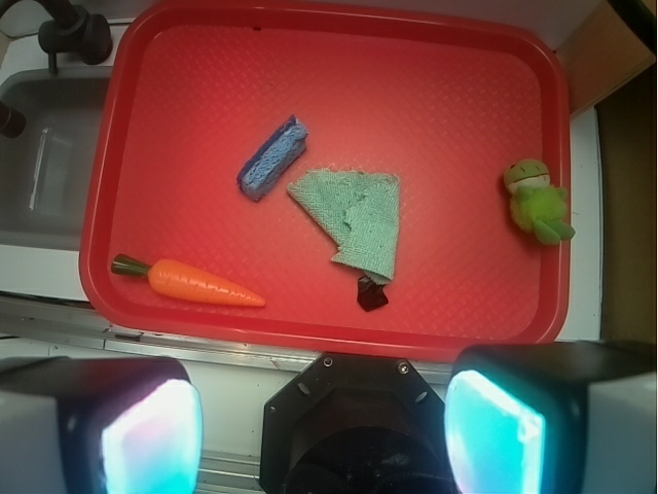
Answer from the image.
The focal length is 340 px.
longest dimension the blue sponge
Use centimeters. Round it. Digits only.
7
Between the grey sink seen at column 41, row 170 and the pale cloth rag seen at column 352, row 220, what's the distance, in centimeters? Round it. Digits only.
29
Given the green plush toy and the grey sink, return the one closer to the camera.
green plush toy
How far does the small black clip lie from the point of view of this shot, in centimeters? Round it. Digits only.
28
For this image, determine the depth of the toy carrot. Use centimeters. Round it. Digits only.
27
